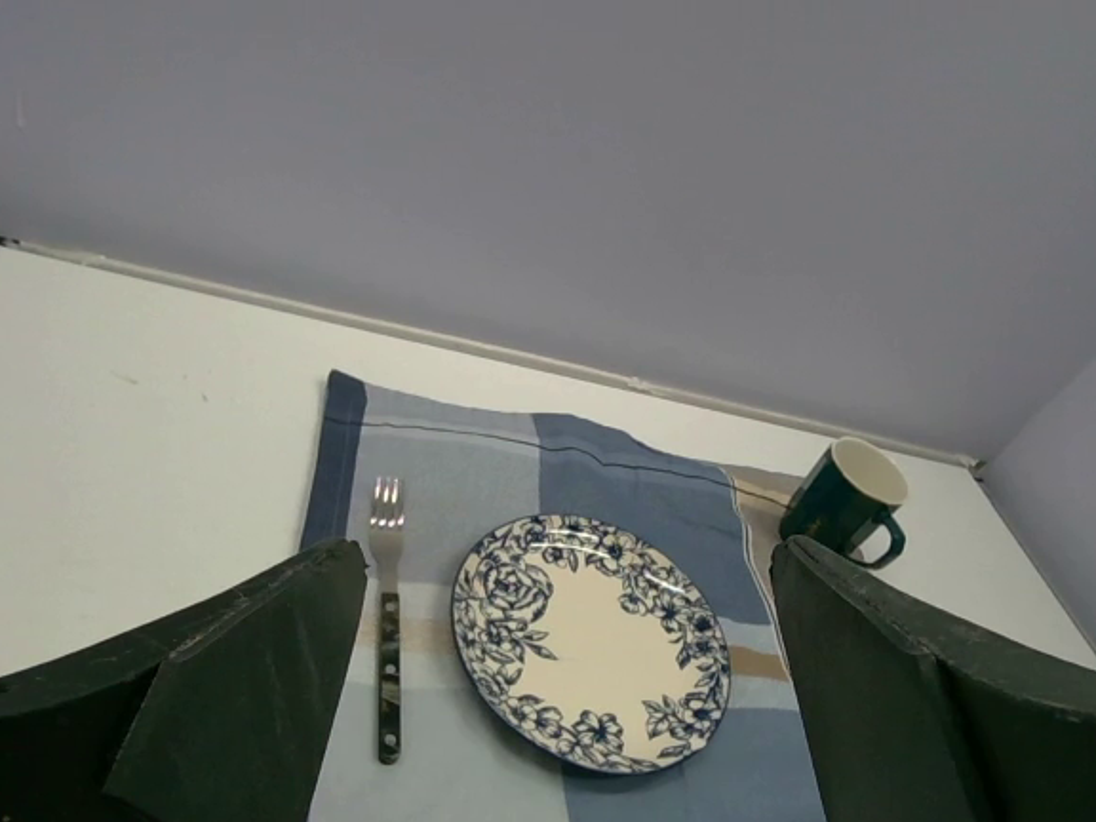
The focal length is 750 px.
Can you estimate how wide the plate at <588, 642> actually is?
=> 21.4 cm.
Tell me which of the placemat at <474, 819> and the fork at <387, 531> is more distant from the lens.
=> The fork.
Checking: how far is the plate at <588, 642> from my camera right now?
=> 54.6 cm.
